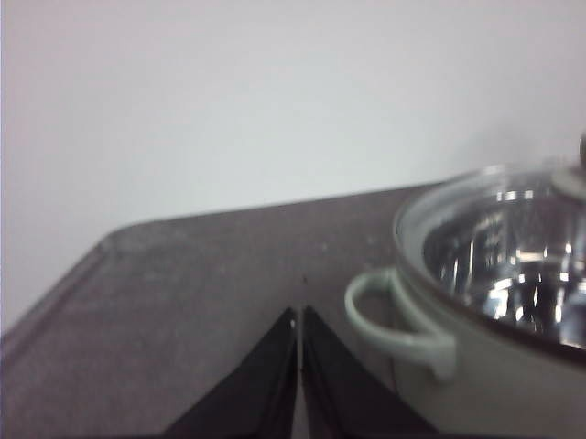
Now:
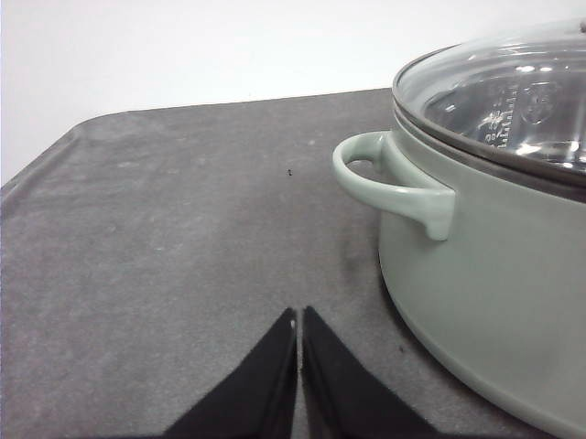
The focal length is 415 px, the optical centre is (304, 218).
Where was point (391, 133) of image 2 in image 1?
[396, 272]
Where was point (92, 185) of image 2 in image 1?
[119, 298]
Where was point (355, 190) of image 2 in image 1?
[366, 337]
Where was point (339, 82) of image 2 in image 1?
[347, 186]
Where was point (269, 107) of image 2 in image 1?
[283, 211]
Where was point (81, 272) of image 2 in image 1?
[110, 394]
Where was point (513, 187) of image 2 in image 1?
[502, 346]
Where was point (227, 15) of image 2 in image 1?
[244, 134]
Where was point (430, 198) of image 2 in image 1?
[433, 348]
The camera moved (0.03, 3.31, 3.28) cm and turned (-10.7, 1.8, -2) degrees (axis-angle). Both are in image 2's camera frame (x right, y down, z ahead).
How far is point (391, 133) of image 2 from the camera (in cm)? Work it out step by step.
Match in image 1: (396, 272)
Lens distortion: small
With the camera's turn undone = (396, 272) rotated by (10.7, -1.8, 2) degrees = (381, 197)
Disparity in y = 197 - 133 = 64 px
Pixels from centre = 197 - 218 = -21 px
Depth = (focal length × move down - pixels from centre × move ahead) / disparity = (415 × 3.31 - (-21) × 3.28) / 64 = (1373.65 - (-68.88)) / 64 = 1442.53 / 64 = 22.5 cm
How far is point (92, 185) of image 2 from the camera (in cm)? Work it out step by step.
Match in image 1: (119, 298)
Lens distortion: small
With the camera's turn undone = (119, 298) rotated by (10.7, -1.8, 2) degrees = (105, 213)
Disparity in y = 213 - 185 = 28 px
Pixels from centre = 213 - 218 = -5 px
Depth = (focal length × move down - pixels from centre × move ahead) / disparity = (415 × 3.31 - (-5) × 3.28) / 28 = (1373.65 - (-16.4)) / 28 = 1390.05 / 28 = 49.6 cm
